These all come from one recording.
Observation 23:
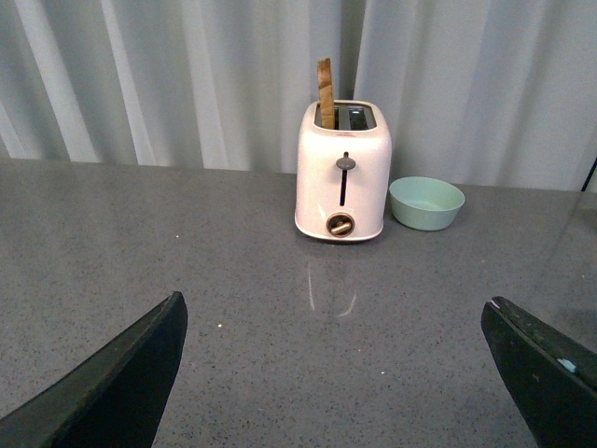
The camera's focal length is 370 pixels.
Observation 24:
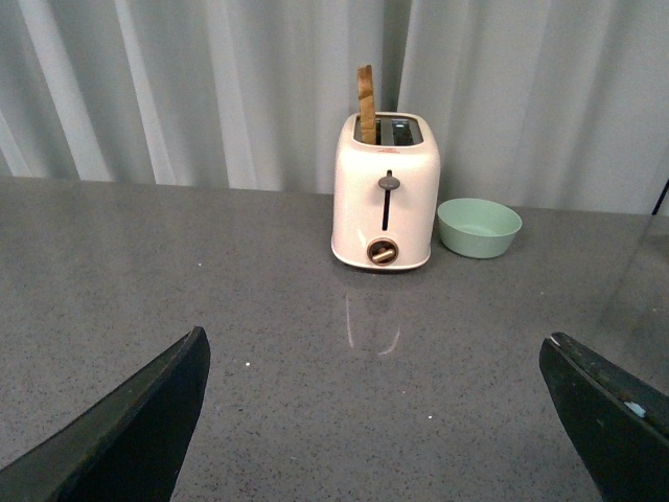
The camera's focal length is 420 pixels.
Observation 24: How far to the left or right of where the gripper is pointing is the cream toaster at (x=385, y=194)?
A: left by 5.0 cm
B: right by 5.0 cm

B: right by 5.0 cm

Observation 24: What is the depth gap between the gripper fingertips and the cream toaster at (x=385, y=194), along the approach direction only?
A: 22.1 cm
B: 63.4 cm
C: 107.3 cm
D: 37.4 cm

D: 37.4 cm

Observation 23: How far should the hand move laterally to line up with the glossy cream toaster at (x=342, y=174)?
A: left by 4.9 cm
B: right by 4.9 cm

B: right by 4.9 cm

